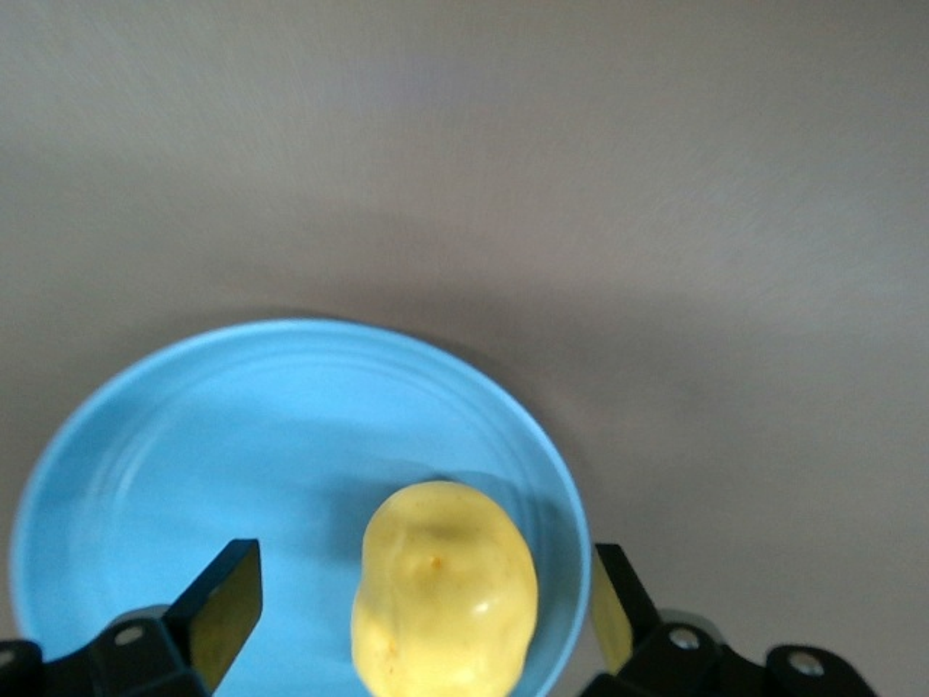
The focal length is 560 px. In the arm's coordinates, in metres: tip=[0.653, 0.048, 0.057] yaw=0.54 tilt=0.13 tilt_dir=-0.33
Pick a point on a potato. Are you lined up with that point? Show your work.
Potato: at (443, 588)
Spot straight below the gripper: (429, 530)
Error right in the picture ≈ 0.003 m
Error up in the picture ≈ -0.014 m
Picture right, in the arm's axes = (cos(yaw), sin(yaw)) = (cos(0.54), sin(0.54)) = (0.858, 0.514)
Picture up, in the arm's axes = (-sin(yaw), cos(yaw)) = (-0.514, 0.858)
Move = error right × picture right + error up × picture up = 0.003 × (0.858, 0.514) + (-0.014) × (-0.514, 0.858) = (0.010, -0.010) m
New position = tip + move = (0.653, 0.048) + (0.010, -0.010) = (0.663, 0.038) m
Distance to move = √(0.010² + (-0.010)²) = 0.014 m
Lined up (within 0.02 m)? 0.014 < 0.02, so yes
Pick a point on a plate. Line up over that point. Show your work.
Plate: at (219, 452)
Spot straight below the gripper: (429, 530)
Error right in the picture ≈ -0.073 m
Error up in the picture ≈ 0.017 m
Picture right, in the arm's axes = (cos(yaw), sin(yaw)) = (cos(0.54), sin(0.54)) = (0.858, 0.514)
Picture up, in the arm's axes = (-sin(yaw), cos(yaw)) = (-0.514, 0.858)
Move = error right × picture right + error up × picture up = -0.073 × (0.858, 0.514) + 0.017 × (-0.514, 0.858) = (-0.071, -0.023) m
New position = tip + move = (0.653, 0.048) + (-0.071, -0.023) = (0.582, 0.025) m
Distance to move = √((-0.071)² + (-0.023)²) = 0.075 m
Lined up already (within 0.02 m)? 0.075 ≥ 0.02, so no
